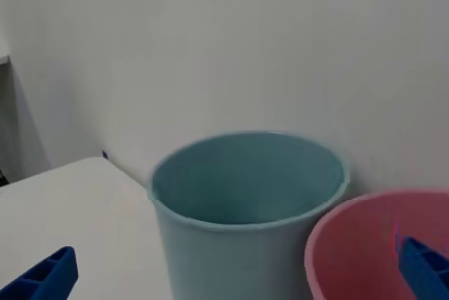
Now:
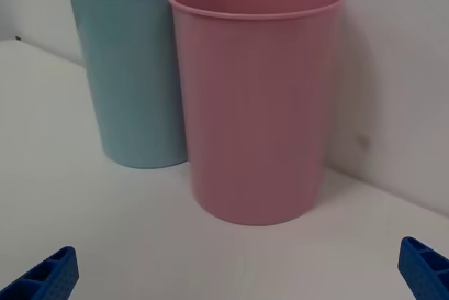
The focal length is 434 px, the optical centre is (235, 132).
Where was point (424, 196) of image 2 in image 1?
out of view
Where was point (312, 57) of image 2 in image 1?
out of view
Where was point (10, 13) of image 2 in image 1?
[96, 130]
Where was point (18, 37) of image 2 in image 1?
[104, 153]
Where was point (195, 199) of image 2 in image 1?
out of view
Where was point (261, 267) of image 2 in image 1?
out of view
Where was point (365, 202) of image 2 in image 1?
out of view
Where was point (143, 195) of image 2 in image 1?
out of view
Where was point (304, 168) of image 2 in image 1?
out of view
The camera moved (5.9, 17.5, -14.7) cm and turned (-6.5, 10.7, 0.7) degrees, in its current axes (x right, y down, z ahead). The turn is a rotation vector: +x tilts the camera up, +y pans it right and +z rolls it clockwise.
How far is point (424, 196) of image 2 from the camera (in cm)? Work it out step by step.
Same point in image 1: out of view, so can't triangulate
Depth ≈ 47.6 cm
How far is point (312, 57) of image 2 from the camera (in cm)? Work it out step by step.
Same point in image 1: out of view, so can't triangulate
Depth ≈ 37.1 cm
